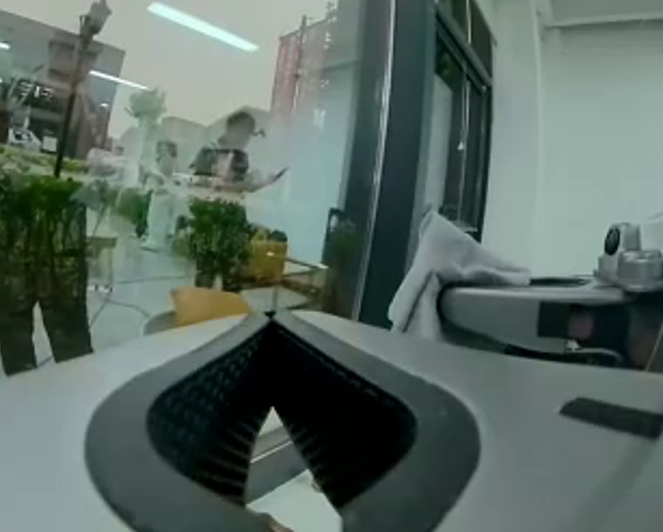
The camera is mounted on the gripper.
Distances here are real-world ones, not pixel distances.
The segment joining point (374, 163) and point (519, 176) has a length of 100.0 cm.
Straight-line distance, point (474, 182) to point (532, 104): 50.5 cm.
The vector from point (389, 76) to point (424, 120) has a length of 18.2 cm.
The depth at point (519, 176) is 153.5 cm.
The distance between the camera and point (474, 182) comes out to 158.7 cm.
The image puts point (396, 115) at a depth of 90.5 cm.
